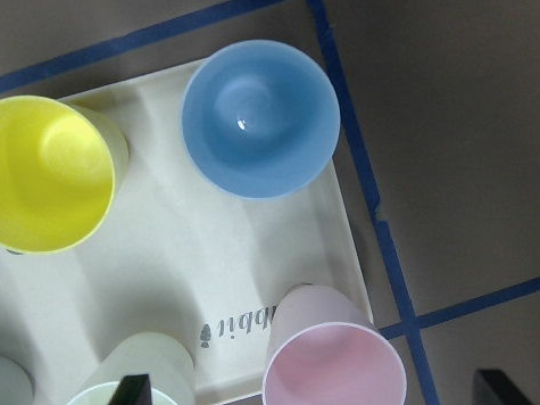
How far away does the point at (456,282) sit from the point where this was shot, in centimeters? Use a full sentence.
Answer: From where the picture was taken, the point at (456,282) is about 36.5 centimeters away.
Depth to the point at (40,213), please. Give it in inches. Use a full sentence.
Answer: From the lens, the point at (40,213) is about 11.3 inches away.
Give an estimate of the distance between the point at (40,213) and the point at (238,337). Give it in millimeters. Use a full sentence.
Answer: The point at (40,213) and the point at (238,337) are 154 millimeters apart.
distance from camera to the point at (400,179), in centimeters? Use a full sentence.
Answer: The camera is separated from the point at (400,179) by 34.8 centimeters.
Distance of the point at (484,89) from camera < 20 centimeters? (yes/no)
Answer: no
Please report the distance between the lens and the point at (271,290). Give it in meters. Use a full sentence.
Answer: Seen from the camera, the point at (271,290) lies at a depth of 0.356 meters.
